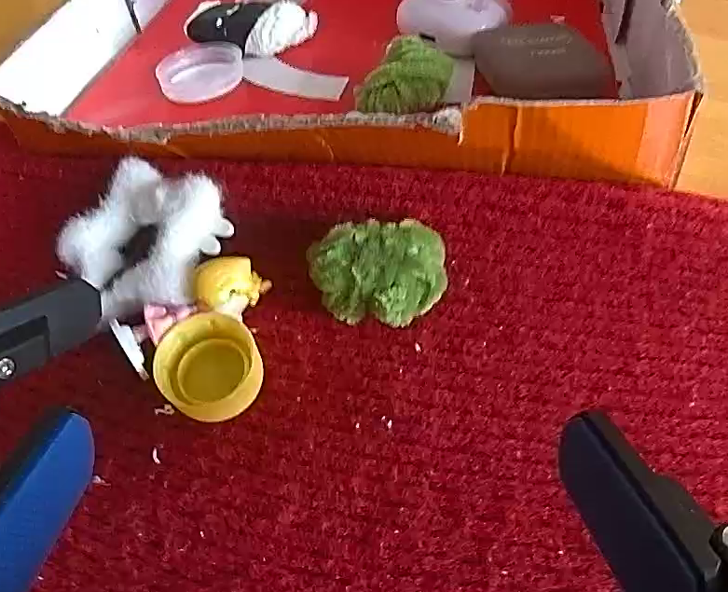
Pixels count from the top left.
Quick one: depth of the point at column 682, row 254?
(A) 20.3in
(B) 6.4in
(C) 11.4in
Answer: B
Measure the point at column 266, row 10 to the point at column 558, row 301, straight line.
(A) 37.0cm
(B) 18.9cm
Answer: B
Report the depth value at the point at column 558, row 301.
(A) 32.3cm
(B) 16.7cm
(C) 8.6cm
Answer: B
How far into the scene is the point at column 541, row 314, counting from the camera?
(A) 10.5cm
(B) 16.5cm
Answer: B
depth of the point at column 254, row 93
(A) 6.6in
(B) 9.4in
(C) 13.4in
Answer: B
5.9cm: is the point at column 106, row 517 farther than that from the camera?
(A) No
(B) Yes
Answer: B
